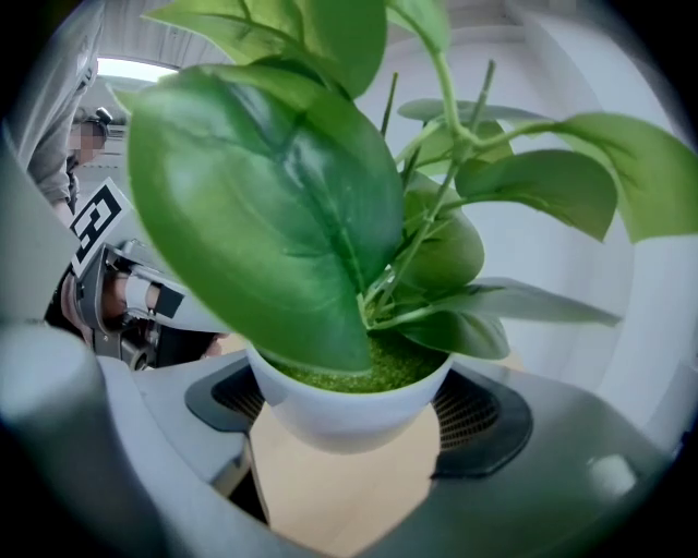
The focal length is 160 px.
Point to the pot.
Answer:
(350, 409)

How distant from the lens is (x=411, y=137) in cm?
67.9
